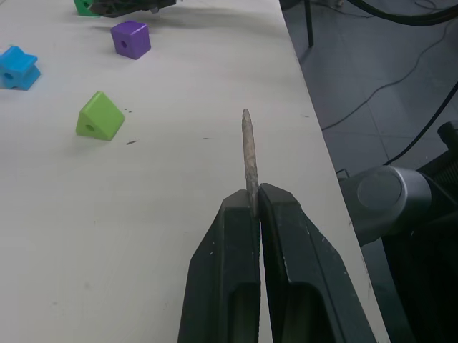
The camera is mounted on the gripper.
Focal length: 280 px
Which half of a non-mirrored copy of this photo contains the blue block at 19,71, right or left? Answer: Left
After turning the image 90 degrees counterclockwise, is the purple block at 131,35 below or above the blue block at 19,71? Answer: Above
